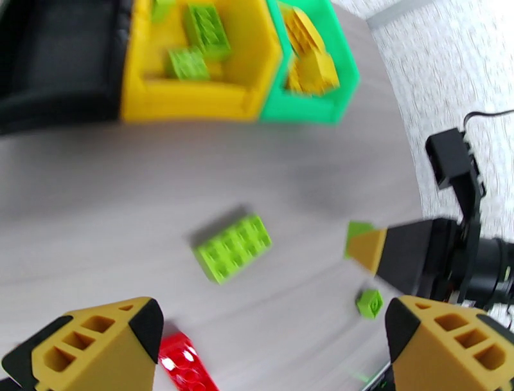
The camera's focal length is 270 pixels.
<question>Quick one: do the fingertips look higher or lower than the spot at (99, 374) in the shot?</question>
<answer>higher</answer>
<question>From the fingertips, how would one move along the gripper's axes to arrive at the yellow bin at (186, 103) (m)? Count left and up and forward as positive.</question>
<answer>[+0.060, +0.055, +0.140]</answer>
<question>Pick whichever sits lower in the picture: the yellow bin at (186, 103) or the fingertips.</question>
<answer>the fingertips</answer>
